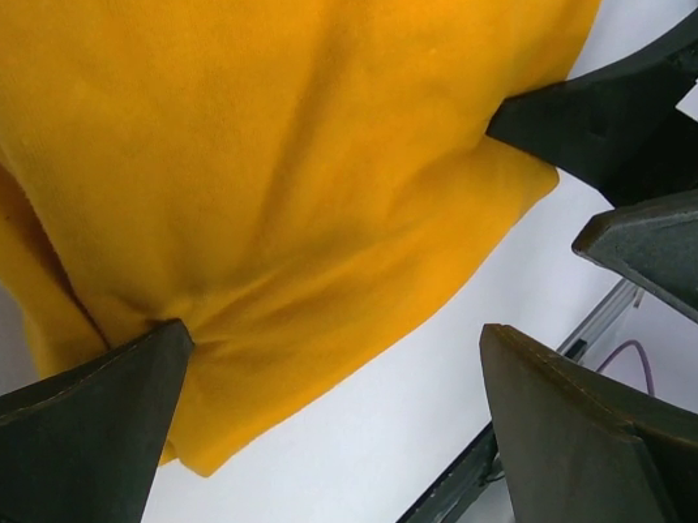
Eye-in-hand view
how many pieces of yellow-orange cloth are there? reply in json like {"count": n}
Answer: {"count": 1}
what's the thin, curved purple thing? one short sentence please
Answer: it looks like a cable or cord.
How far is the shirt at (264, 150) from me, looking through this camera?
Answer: Approx. 13.7 cm
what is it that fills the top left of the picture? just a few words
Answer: a piece of yellow-orange fabric
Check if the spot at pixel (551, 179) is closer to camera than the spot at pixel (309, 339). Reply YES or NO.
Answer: NO
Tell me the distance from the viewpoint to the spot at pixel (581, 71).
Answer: Approx. 28.0 cm
